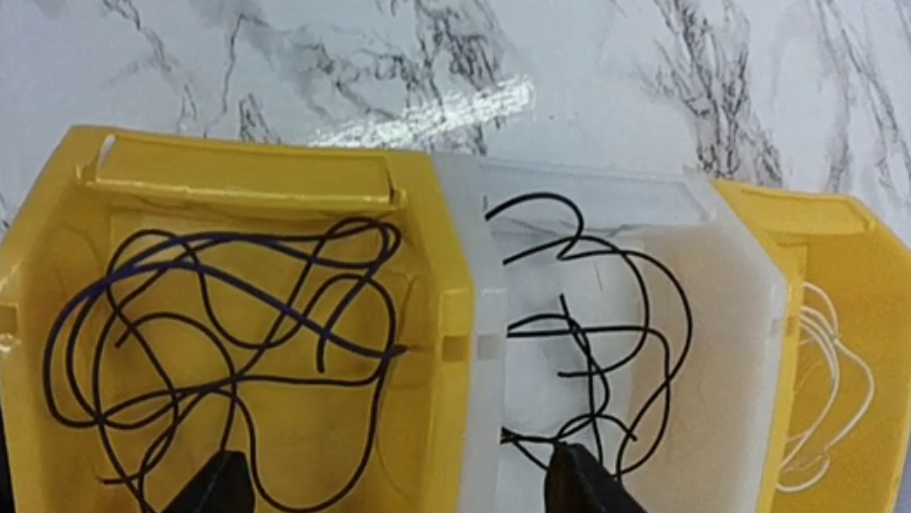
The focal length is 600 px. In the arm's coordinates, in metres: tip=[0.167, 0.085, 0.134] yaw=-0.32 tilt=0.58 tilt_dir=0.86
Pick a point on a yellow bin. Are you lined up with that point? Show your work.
Yellow bin: at (837, 251)
Spot straight below the gripper: (319, 347)
Offset right in the image: about 0.260 m
Offset up in the image: about 0.023 m
Image right, in the arm's axes = (cos(yaw), sin(yaw)) = (cos(-0.32), sin(-0.32)) = (0.949, -0.315)
Image up, in the arm's axes = (-sin(yaw), cos(yaw)) = (0.315, 0.949)
Move = offset right * image right + offset up * image up = 0.260 * (0.949, -0.315) + 0.023 * (0.315, 0.949) = (0.254, -0.060) m
Goal = tip + move = (0.167, 0.085) + (0.254, -0.060) = (0.421, 0.025) m
Distance to move = sqrt(0.254^2 + (-0.060)^2) = 0.261 m
Lined up (within 0.02 m)? 0.261 >= 0.02, so no
